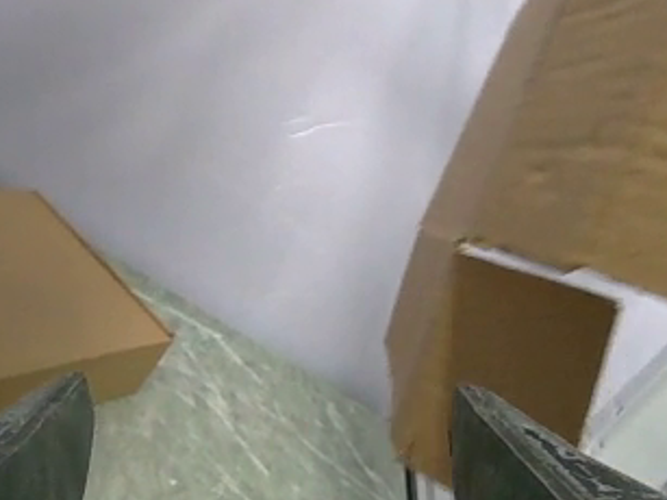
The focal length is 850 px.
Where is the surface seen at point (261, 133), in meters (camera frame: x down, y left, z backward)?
(-0.110, 0.069, -0.815)

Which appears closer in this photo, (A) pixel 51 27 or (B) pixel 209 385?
(B) pixel 209 385

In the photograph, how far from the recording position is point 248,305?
88.2 cm

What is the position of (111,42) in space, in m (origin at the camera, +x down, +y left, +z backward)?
(-0.193, 0.206, -0.787)

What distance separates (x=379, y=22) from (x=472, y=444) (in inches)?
27.09

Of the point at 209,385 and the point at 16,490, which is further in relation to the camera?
the point at 209,385

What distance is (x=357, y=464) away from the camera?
766mm

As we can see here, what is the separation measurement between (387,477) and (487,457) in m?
0.682

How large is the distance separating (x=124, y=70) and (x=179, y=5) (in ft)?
0.263

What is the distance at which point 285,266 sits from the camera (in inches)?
33.97

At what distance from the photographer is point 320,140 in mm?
817

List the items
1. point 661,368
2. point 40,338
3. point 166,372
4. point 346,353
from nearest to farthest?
point 40,338
point 661,368
point 166,372
point 346,353

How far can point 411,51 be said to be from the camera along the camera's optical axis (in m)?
0.786

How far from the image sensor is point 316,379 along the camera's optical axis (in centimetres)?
84.9

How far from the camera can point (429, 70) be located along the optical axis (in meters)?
0.792

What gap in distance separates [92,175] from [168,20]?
17.0 centimetres

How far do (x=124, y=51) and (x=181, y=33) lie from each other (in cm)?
5.6

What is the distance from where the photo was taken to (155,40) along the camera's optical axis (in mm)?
785

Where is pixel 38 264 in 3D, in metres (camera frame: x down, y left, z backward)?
(0.010, 0.213, -0.602)

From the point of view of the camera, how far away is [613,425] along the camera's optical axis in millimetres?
585

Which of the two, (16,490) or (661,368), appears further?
(661,368)

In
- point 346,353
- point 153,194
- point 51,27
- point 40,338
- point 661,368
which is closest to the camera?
point 40,338

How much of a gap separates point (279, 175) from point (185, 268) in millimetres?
139
